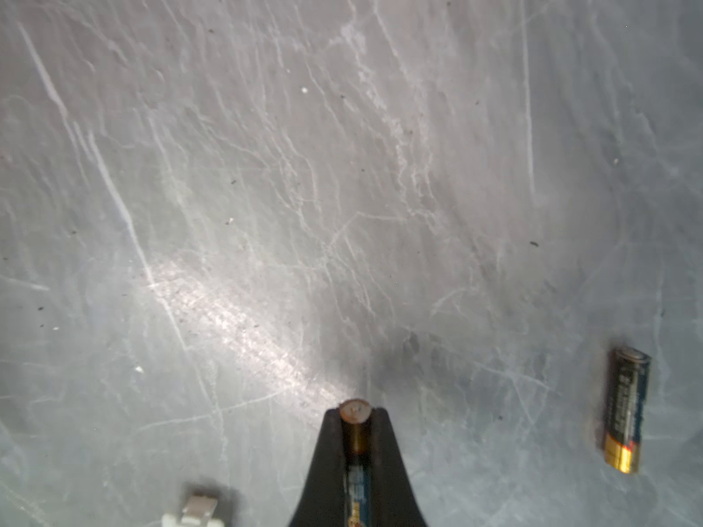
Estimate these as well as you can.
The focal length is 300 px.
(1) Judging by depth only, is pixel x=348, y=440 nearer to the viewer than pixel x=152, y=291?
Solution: yes
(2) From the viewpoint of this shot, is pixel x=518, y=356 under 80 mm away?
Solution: no
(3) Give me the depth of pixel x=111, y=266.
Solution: Around 120 mm.
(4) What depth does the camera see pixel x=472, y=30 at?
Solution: 99 mm, roughly.
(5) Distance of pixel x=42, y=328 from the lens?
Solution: 126 mm.
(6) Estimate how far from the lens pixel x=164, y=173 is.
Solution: It's roughly 113 mm from the lens.
